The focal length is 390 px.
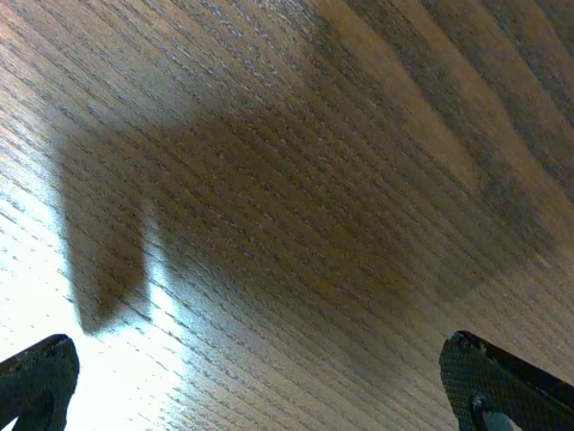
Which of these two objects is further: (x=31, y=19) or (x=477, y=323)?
(x=477, y=323)

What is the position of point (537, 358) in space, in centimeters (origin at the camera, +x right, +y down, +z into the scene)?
(7.5, 4.3, 12.1)

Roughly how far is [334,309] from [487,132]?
0.060 metres

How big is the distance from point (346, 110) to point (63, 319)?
9.0cm

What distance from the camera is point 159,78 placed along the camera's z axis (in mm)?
86

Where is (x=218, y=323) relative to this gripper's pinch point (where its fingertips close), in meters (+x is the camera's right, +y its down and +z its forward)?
(-0.012, -0.004, 0.010)

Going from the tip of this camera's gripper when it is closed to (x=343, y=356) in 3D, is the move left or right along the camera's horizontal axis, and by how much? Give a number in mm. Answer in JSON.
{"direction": "right", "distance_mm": 23}

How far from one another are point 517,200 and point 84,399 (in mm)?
131

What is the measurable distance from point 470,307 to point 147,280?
90 mm

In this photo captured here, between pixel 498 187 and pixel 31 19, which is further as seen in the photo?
pixel 498 187

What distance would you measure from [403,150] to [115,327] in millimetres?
88

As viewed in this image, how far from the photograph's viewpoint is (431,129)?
0.317 feet

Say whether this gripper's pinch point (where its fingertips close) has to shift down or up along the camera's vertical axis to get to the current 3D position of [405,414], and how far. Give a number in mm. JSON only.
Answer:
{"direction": "down", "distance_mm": 28}

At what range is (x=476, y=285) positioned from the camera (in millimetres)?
111

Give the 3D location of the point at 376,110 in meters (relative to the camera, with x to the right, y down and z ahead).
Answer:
(0.021, -0.025, 0.094)

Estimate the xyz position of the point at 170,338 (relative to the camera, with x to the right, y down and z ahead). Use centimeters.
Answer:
(-3.2, 3.4, 10.5)

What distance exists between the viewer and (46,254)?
94mm

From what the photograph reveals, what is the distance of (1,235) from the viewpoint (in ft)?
0.299

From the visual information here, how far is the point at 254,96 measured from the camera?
8.9 cm

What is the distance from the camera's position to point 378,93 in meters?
0.093

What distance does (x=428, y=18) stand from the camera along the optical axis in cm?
8.9

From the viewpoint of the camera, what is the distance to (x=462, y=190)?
0.336 ft

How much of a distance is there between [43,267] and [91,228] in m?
0.017

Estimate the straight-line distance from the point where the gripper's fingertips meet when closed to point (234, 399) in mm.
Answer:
28
